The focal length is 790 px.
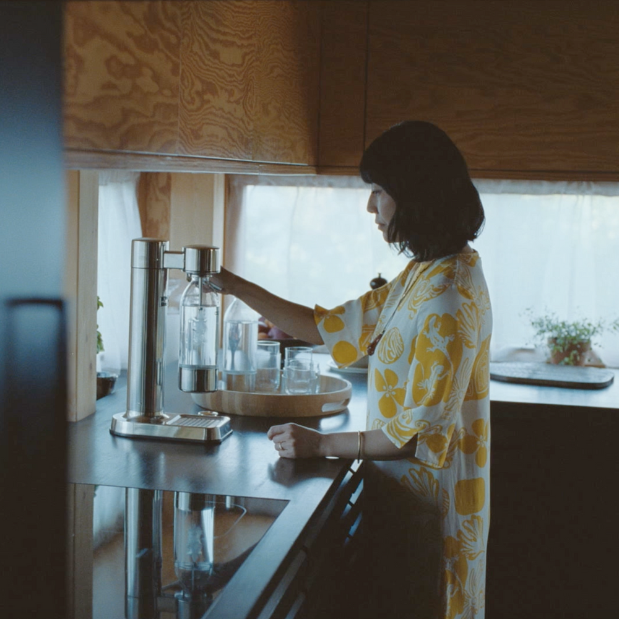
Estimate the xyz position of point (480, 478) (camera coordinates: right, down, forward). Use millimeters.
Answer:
(346, 343, 1598)

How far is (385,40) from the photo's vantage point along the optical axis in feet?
8.04

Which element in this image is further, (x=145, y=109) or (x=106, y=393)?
(x=106, y=393)

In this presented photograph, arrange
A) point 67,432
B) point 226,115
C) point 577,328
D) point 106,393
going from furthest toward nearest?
point 577,328 → point 106,393 → point 226,115 → point 67,432

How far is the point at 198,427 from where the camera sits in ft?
5.47

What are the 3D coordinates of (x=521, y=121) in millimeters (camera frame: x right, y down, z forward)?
(643, -572, 2385)

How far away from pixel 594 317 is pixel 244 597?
239cm

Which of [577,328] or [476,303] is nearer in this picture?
[476,303]

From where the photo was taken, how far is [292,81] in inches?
82.4

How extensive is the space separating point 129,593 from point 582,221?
2.48 metres

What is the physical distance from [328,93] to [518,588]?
5.63 feet

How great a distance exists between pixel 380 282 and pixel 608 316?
0.91 m

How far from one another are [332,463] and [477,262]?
1.63 ft

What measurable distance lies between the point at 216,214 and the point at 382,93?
85cm

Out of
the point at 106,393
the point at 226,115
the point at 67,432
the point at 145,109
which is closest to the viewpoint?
the point at 67,432

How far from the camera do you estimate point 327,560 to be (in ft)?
4.76

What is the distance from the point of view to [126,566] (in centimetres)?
102

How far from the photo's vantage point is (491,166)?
2406 mm

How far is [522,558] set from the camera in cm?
254

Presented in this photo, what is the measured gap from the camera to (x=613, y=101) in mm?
2340

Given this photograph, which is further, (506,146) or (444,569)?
(506,146)

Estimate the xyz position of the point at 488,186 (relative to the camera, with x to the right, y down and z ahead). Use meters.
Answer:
(0.68, -0.47, 2.98)

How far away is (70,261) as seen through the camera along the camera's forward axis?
1.73m
